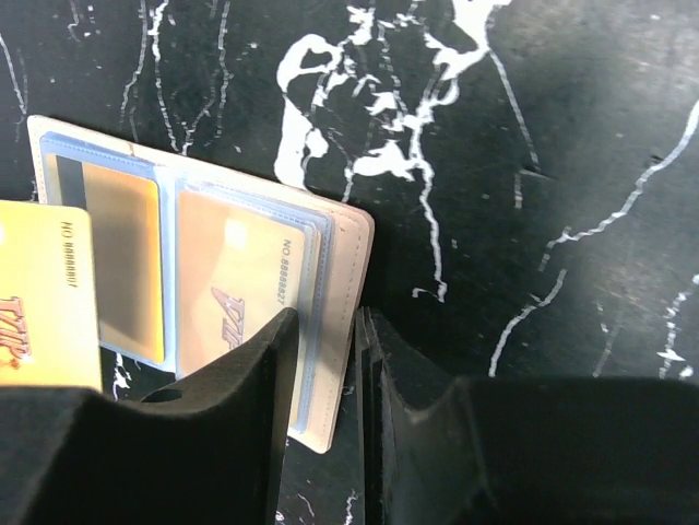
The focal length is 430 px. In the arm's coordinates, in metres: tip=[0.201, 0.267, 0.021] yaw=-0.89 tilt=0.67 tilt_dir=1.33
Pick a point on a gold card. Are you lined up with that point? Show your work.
Gold card: at (241, 259)
Where the gripper would land, going straight down: (330, 311)
Error right in the picture ≈ -0.036 m
Error up in the picture ≈ 0.015 m
Picture right, in the arm's axes = (cos(yaw), sin(yaw)) = (cos(-0.89), sin(-0.89)) = (0.629, -0.777)
Picture up, in the arm's axes = (-sin(yaw), cos(yaw)) = (0.777, 0.629)
Move = error right × picture right + error up × picture up = -0.036 × (0.629, -0.777) + 0.015 × (0.777, 0.629) = (-0.011, 0.037) m
Target = tip + move = (0.201, 0.267) + (-0.011, 0.037) = (0.190, 0.304) m
Distance to move = √((-0.011)² + 0.037²) = 0.039 m
Lined up (within 0.02 m)? 0.039 ≥ 0.02, so no
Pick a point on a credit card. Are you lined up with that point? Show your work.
Credit card: at (120, 199)
Where the gripper would land, going straight down: (330, 311)
Error right in the picture ≈ -0.091 m
Error up in the picture ≈ 0.032 m
Picture right, in the arm's axes = (cos(yaw), sin(yaw)) = (cos(-0.89), sin(-0.89)) = (0.629, -0.777)
Picture up, in the arm's axes = (-sin(yaw), cos(yaw)) = (0.777, 0.629)
Move = error right × picture right + error up × picture up = -0.091 × (0.629, -0.777) + 0.032 × (0.777, 0.629) = (-0.032, 0.091) m
Target = tip + move = (0.201, 0.267) + (-0.032, 0.091) = (0.169, 0.358) m
Distance to move = √((-0.032)² + 0.091²) = 0.096 m
Lined up (within 0.02 m)? 0.096 ≥ 0.02, so no
